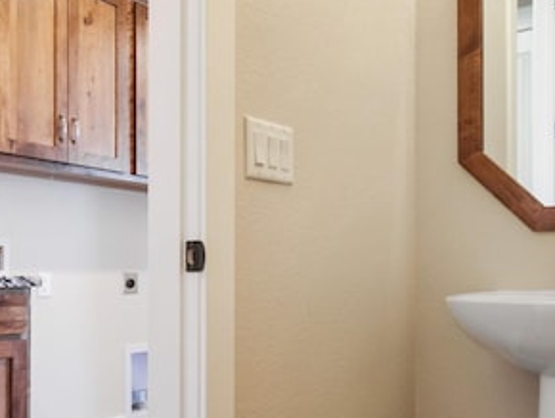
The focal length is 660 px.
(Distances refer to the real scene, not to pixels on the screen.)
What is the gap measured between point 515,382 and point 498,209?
1.47ft

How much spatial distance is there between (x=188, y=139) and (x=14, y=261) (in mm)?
2109

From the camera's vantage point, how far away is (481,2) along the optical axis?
1.81m

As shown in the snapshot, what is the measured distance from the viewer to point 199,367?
44.1 inches

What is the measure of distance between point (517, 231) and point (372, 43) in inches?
23.9

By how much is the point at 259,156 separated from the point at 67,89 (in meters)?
1.87

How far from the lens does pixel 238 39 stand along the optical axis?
1.26 m

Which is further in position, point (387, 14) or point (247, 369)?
point (387, 14)

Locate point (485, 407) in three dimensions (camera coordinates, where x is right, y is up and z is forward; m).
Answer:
(0.55, -0.53, 1.73)

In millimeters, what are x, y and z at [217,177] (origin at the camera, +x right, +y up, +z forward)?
(-108, 54, 1172)

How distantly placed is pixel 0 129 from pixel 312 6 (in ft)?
5.30

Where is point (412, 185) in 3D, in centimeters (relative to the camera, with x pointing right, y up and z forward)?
(37, 6, 186)

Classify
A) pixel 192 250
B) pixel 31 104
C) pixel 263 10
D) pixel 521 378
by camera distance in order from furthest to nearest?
pixel 31 104, pixel 521 378, pixel 263 10, pixel 192 250

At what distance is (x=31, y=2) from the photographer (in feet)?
9.03

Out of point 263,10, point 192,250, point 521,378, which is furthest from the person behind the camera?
point 521,378

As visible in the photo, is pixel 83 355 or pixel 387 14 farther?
pixel 83 355

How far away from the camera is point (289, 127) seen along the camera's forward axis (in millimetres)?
1394

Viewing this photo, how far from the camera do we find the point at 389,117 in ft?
5.83

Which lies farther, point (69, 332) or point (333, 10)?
point (69, 332)

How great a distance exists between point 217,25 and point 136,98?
83.3 inches

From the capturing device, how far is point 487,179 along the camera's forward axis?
176 centimetres

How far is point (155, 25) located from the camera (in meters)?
1.21

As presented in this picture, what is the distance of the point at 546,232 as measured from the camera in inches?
66.1
